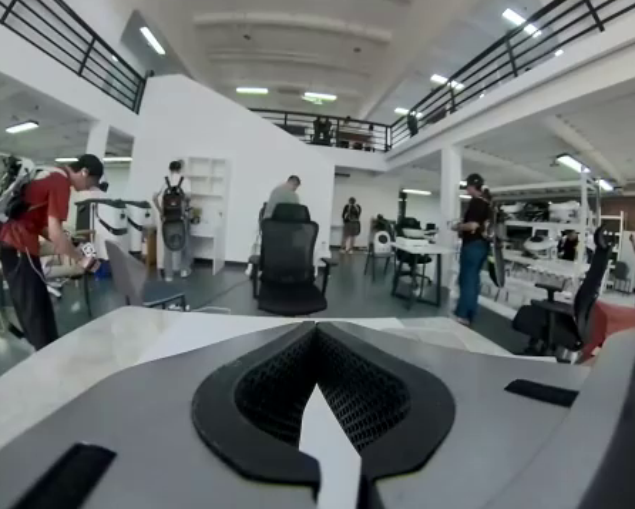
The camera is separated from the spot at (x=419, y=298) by 265 cm.
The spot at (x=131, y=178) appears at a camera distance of 289 cm.
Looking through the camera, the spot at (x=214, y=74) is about 481 cm away.
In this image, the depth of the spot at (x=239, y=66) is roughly 475 cm.
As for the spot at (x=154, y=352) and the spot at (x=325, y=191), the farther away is the spot at (x=325, y=191).
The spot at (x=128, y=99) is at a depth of 254 cm.
